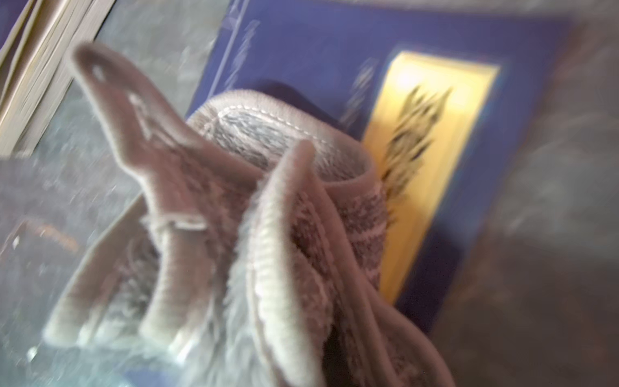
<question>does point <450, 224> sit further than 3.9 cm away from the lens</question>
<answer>Yes</answer>
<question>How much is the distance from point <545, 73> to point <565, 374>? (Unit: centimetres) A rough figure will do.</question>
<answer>8</answer>
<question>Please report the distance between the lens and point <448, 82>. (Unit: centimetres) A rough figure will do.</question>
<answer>10</answer>
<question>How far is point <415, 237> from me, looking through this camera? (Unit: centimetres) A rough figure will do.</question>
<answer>10</answer>
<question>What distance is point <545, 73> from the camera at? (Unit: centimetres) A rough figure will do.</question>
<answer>9</answer>
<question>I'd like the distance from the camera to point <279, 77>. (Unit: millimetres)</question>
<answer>124</answer>
